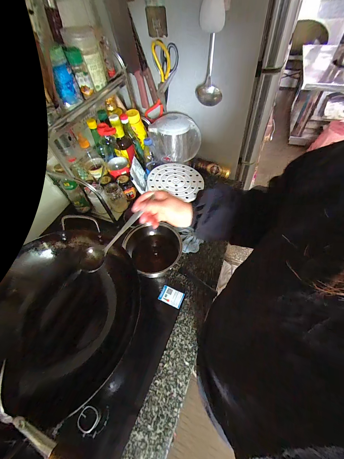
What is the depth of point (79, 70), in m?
0.515
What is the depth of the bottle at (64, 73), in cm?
50.3
